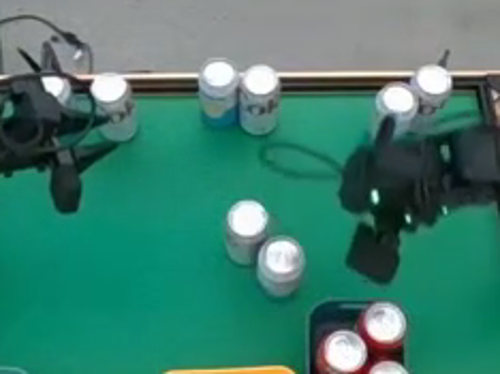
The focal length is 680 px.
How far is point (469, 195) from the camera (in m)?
0.673
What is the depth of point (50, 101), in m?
0.799
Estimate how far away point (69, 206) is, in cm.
82.6
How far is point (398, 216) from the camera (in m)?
0.796
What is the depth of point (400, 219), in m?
0.796
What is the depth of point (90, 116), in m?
0.892
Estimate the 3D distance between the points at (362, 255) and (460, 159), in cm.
17.8
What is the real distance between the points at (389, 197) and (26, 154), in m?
0.430
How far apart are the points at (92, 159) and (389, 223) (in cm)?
38.0
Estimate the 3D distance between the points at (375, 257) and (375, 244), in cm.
1.5
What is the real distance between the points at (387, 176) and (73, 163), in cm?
37.5
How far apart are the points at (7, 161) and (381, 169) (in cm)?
43.7
